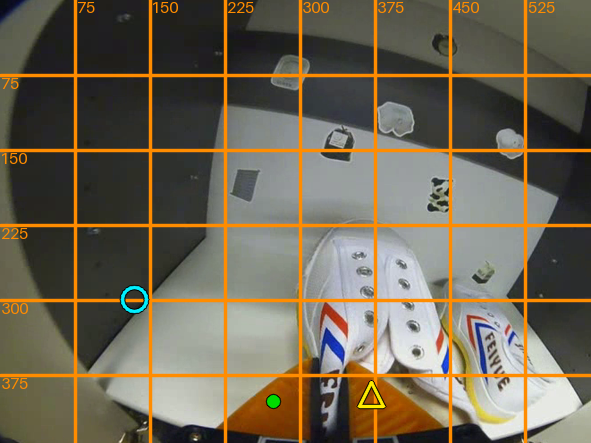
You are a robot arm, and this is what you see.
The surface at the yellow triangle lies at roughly 9.1 centimeters from the camera.
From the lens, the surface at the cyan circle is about 21.2 centimeters away.
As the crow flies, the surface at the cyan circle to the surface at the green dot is 18.1 centimeters.
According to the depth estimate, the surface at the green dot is 8.7 centimeters from the camera.
